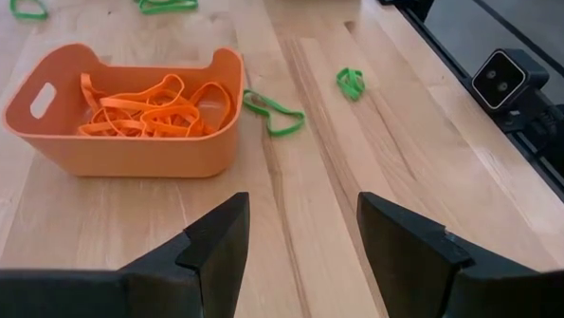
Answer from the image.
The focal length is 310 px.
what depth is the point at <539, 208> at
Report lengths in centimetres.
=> 24.8 cm
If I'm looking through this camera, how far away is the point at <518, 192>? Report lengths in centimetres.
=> 25.6 cm
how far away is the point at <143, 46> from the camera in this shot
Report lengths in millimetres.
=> 341 mm
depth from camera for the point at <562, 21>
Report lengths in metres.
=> 2.146 m
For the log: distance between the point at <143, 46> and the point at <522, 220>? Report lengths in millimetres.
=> 399 mm
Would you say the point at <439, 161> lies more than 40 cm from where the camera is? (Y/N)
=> N
